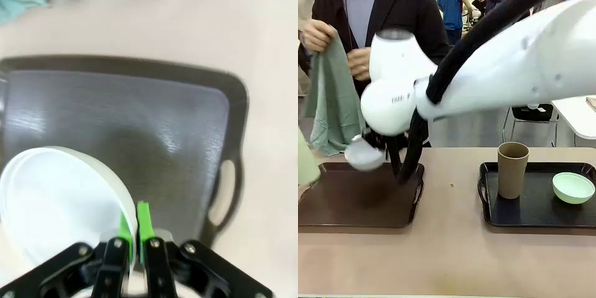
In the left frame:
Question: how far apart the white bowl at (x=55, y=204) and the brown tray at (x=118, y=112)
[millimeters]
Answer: 164

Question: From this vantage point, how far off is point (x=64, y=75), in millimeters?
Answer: 303

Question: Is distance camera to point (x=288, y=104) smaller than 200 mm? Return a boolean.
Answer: false

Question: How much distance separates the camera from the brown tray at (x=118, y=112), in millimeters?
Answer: 295

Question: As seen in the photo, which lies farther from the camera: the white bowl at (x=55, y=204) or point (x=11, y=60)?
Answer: point (x=11, y=60)

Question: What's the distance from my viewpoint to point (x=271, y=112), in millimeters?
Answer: 261

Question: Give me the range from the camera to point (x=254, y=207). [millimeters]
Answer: 280

